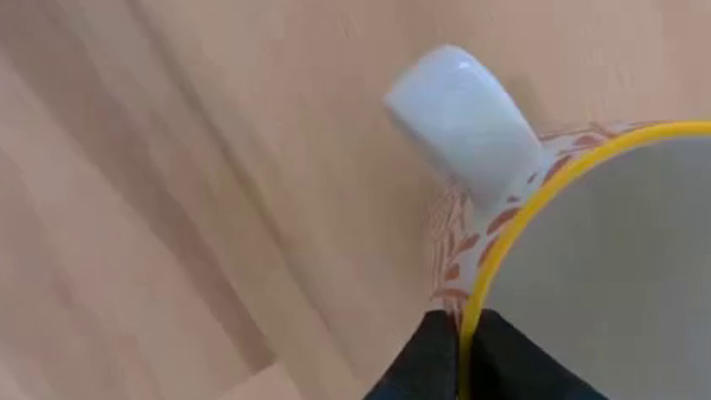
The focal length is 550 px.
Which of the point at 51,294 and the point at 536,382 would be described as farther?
the point at 51,294

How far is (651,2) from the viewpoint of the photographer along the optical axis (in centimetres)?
21.1

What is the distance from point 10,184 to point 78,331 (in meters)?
0.064

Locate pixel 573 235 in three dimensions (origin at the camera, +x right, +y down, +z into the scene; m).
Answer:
(0.051, 0.008, 0.122)

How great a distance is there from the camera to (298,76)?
191 millimetres

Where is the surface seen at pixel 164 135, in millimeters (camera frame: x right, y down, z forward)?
(-75, -25, 230)

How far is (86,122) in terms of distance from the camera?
22.5 cm

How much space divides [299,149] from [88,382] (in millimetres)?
141

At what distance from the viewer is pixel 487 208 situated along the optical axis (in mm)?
113

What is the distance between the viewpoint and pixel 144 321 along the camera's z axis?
239 millimetres

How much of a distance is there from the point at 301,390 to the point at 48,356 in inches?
4.18

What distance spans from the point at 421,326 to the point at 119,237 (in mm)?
176

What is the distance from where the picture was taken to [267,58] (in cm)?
18.8

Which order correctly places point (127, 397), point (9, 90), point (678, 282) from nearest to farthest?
point (678, 282) → point (9, 90) → point (127, 397)

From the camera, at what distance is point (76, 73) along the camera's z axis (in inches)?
8.73

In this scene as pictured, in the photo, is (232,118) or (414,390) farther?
(232,118)

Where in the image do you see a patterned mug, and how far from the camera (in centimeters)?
(673, 292), 12.0 centimeters

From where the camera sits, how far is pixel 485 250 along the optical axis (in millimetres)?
100
